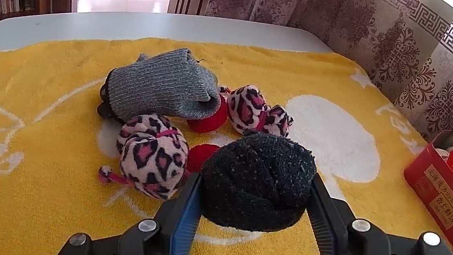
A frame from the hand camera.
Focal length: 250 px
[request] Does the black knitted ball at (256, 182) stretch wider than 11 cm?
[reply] no
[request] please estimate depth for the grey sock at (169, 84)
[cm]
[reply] About 17.8 cm from the camera.
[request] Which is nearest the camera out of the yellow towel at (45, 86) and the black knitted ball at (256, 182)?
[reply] The black knitted ball is closer to the camera.
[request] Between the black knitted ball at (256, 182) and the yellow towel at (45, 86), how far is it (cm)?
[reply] About 26.5 cm, straight-line.
